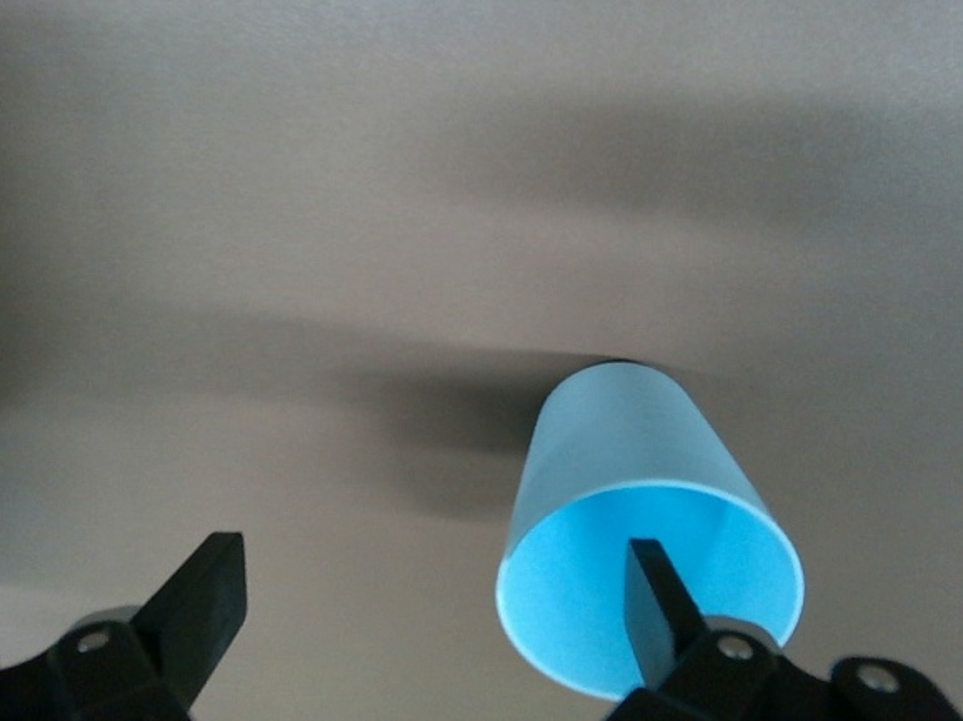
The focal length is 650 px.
Measured from the fingertips, the sky-blue cup at column 628, row 463 is 0.056 meters away.
